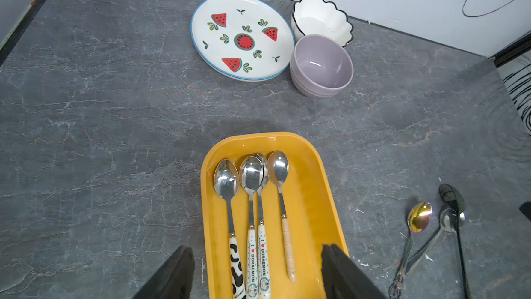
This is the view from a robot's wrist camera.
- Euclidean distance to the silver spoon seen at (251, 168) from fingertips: 8.0 inches
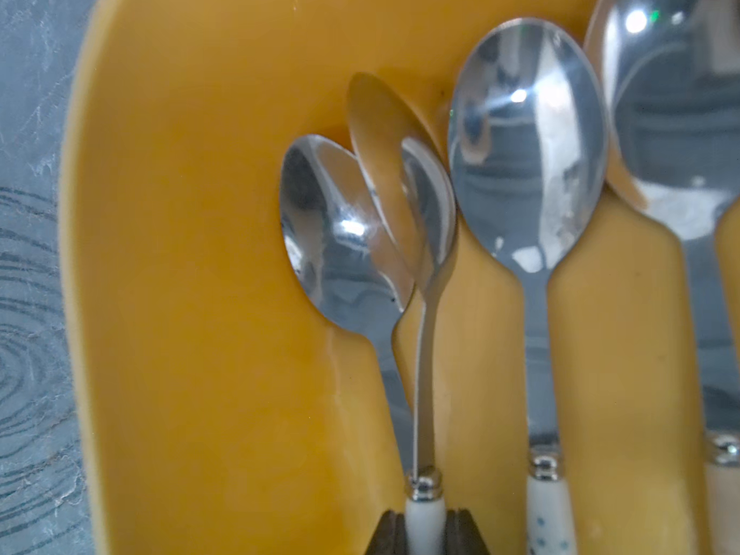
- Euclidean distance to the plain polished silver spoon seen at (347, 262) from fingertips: 2.7 inches
